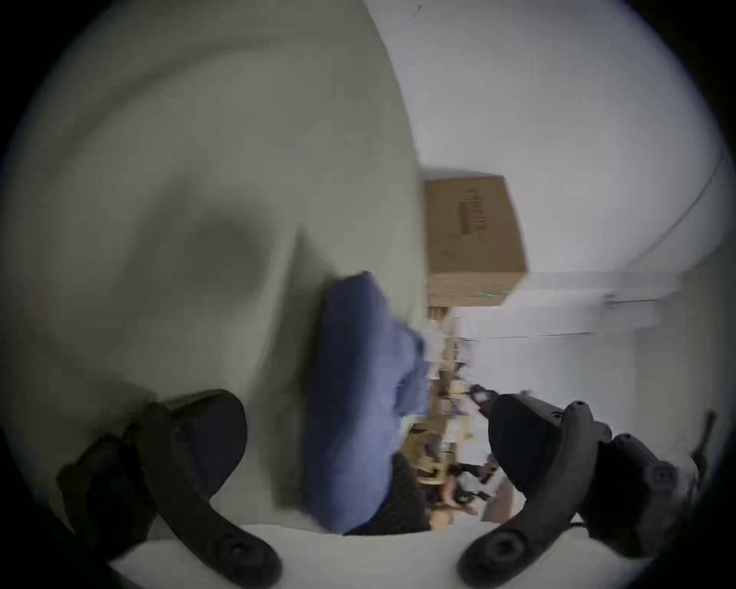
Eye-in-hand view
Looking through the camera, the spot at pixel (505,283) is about 0.947 m away.
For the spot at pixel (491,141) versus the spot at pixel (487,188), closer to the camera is the spot at pixel (491,141).
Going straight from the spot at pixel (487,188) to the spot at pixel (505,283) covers 0.532 m.
